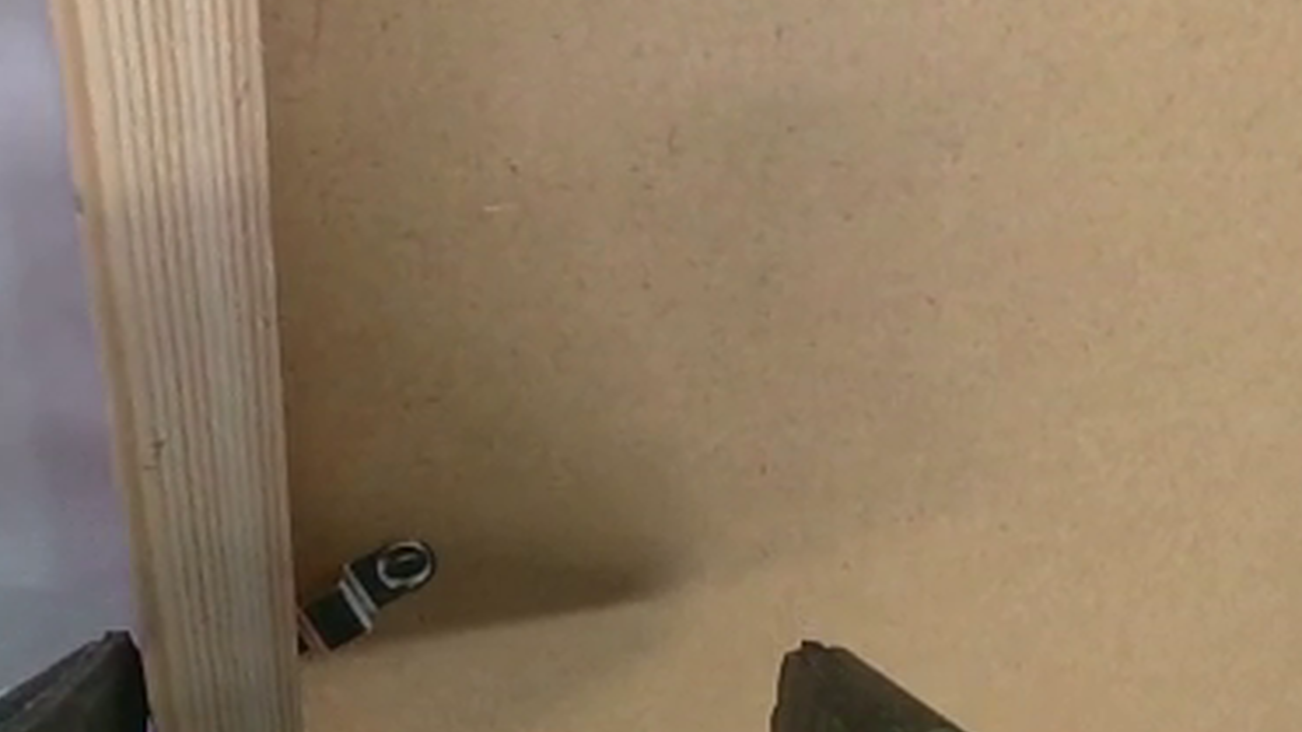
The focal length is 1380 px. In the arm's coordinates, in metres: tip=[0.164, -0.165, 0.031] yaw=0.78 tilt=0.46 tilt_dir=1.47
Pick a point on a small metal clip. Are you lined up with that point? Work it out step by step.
Small metal clip: pixel (400, 569)
Spot straight below the gripper: (431, 603)
Error right in the image: about -0.004 m
Error up in the image: about 0.007 m
Image right, in the arm's axes = (cos(yaw), sin(yaw)) = (cos(0.78), sin(0.78)) = (0.711, 0.703)
Image up, in the arm's axes = (-sin(yaw), cos(yaw)) = (-0.703, 0.711)
Move = error right * image right + error up * image up = -0.004 * (0.711, 0.703) + 0.007 * (-0.703, 0.711) = (-0.008, 0.002) m
New position = tip + move = (0.164, -0.165) + (-0.008, 0.002) = (0.156, -0.163) m
Length of the move = sqrt((-0.008)^2 + 0.002^2) = 0.008 m
Lined up (within 0.02 m)? 0.008 < 0.02, so yes
